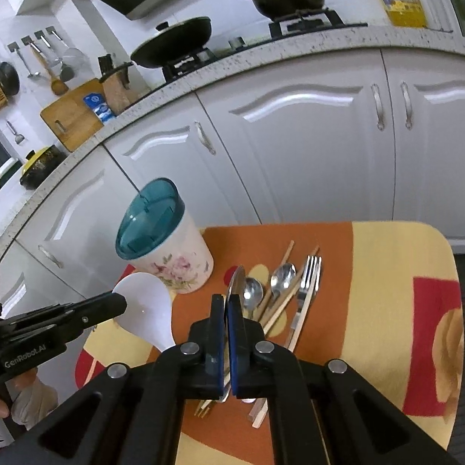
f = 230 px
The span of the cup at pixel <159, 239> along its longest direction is 16.9 centimeters.
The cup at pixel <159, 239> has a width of 10.3 centimeters.
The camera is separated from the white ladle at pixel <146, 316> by 19.5 centimeters.
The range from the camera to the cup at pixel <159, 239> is 27.3 centimeters.
